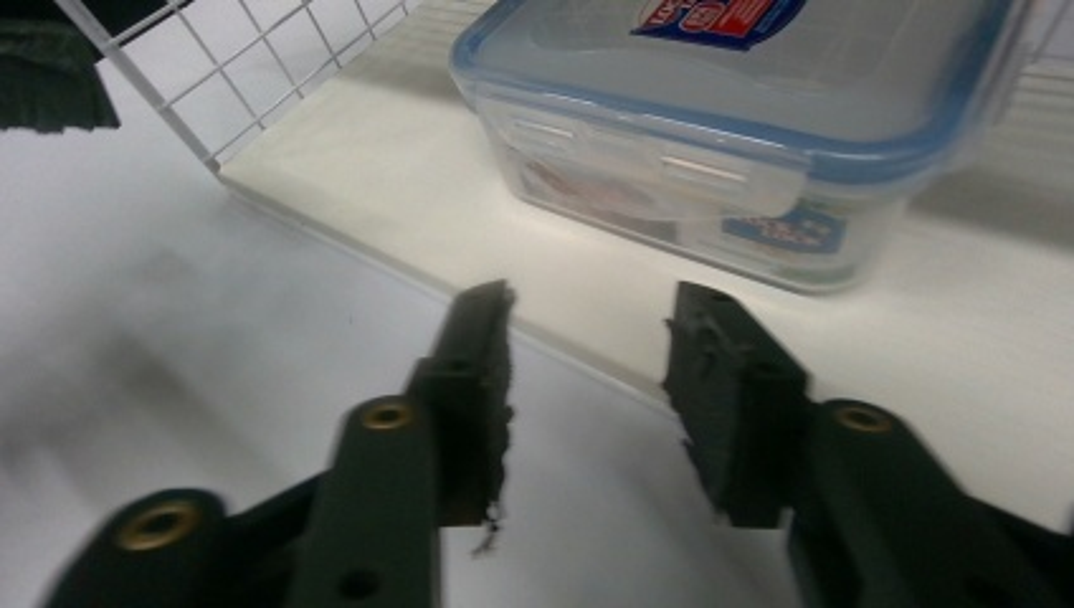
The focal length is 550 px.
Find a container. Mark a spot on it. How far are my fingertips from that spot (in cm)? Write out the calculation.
Where the fingertips would meet: pixel (579, 346), depth ~ 11.2 cm
Container: pixel (720, 127), depth ~ 11.0 cm
Ahead = object depth - fingertip depth = 11.0 - 11.2 = -0.2 cm
Right of the fingertips ~ 2.8 cm
Down from the fingertips ~ -4.4 cm
Total distance = sqrt(ahead**2 + right**2 + down**2) = sqrt((-0.2)**2 + 2.8**2 + (-4.4)**2) = 5.2 cm
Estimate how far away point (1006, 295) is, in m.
0.129
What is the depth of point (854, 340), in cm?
13.1
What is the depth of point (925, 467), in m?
0.063
